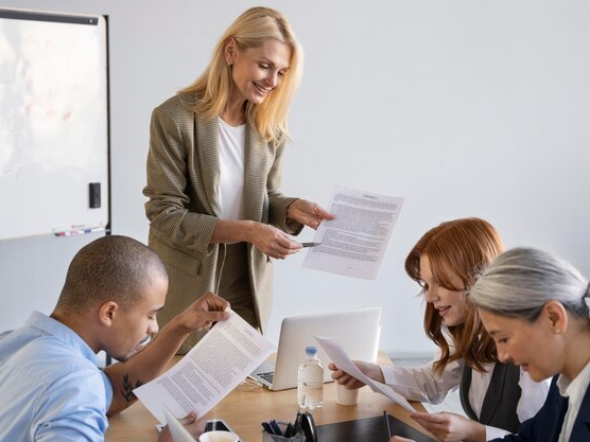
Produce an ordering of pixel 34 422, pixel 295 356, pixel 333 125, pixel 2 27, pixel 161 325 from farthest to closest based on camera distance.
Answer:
pixel 333 125 > pixel 2 27 > pixel 161 325 > pixel 295 356 > pixel 34 422

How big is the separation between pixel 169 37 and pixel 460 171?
1772mm

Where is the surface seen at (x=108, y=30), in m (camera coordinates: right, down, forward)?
(-0.86, -0.88, 3.98)

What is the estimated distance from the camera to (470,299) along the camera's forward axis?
1755 mm

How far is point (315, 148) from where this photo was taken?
15.2 feet

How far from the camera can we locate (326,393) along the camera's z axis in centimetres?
236

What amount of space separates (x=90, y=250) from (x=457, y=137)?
10.8ft

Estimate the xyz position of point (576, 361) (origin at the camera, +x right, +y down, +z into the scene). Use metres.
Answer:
(0.55, 0.28, 1.67)

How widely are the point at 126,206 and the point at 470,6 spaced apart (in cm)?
213

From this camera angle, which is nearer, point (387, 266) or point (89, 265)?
point (89, 265)

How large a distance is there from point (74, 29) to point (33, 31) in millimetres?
189

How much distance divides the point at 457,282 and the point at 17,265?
2.64 m

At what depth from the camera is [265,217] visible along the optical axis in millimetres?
2843

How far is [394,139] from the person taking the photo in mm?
4741

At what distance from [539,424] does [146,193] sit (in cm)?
143

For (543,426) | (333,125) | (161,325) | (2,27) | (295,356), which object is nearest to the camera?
(543,426)

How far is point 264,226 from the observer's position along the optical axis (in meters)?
2.56

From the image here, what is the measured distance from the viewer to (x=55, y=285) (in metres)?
4.29

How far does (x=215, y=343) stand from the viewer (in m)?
2.11

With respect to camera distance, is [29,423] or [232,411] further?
[232,411]

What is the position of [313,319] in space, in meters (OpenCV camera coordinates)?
(0.05, 0.27, 2.34)

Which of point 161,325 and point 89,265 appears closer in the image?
point 89,265

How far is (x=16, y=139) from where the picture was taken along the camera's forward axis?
3.73 m
